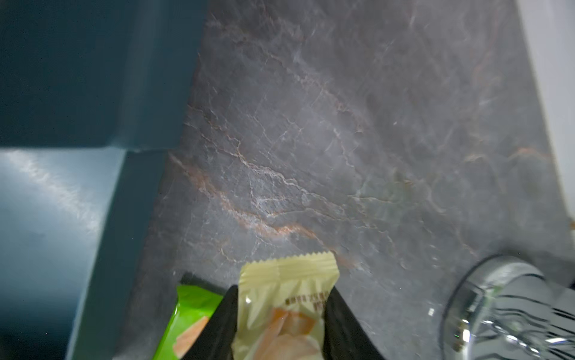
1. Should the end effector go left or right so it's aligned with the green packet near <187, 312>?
left
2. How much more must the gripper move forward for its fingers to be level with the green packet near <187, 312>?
2.0 centimeters
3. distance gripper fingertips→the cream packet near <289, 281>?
2.4 centimeters
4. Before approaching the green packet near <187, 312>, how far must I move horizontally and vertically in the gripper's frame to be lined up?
left by 6.4 centimeters, then down by 4.6 centimeters
